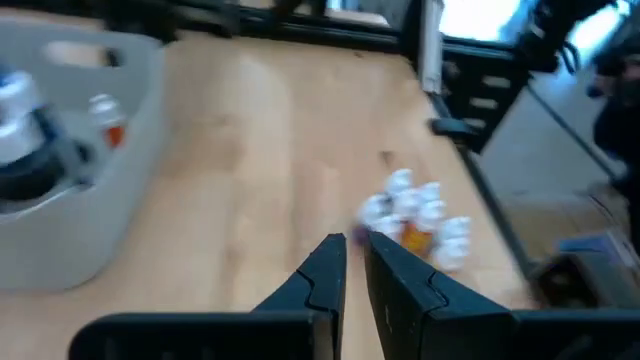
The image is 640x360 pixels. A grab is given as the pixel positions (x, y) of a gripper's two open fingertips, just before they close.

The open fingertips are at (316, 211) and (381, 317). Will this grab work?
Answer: No

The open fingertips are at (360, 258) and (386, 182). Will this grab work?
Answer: Yes

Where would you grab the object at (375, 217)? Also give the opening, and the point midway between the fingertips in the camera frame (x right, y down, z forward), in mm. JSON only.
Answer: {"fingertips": [[372, 195], [440, 288]], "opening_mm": 90, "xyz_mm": [62, 41, 248]}

